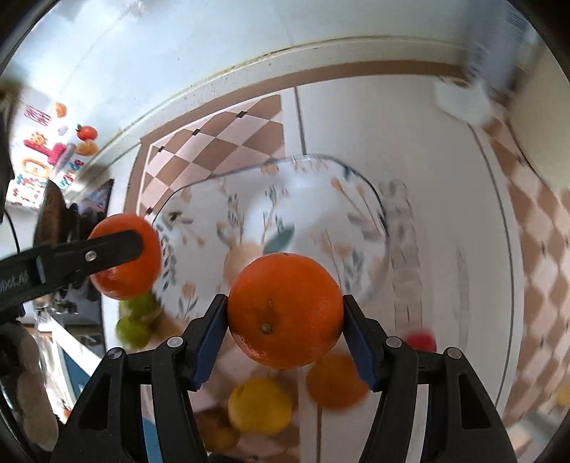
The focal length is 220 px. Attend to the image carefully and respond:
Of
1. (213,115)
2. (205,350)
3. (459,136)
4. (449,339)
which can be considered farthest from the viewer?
(213,115)

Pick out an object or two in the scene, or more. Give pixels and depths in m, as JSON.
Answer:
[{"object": "red fruit", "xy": [422, 340], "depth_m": 0.146}]

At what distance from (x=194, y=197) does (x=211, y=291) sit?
11.3 cm

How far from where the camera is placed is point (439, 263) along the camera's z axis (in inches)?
6.71

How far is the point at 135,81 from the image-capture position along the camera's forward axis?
0.22 metres

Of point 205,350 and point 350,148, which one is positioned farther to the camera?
point 350,148

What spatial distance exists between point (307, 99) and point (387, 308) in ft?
0.88

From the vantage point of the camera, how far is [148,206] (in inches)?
11.96

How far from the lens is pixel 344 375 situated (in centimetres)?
14.0

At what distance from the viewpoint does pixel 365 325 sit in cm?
8.3

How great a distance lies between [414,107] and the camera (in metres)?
0.20

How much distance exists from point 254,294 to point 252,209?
15.1 centimetres

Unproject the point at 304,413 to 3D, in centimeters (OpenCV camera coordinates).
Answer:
(2.3, 18.3, 18.2)

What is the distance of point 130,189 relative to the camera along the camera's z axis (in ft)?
1.10

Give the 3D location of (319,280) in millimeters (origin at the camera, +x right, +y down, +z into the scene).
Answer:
(16, 17, 96)

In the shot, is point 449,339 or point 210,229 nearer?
point 449,339

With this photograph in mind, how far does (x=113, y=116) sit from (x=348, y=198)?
448 mm

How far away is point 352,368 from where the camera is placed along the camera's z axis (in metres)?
0.14
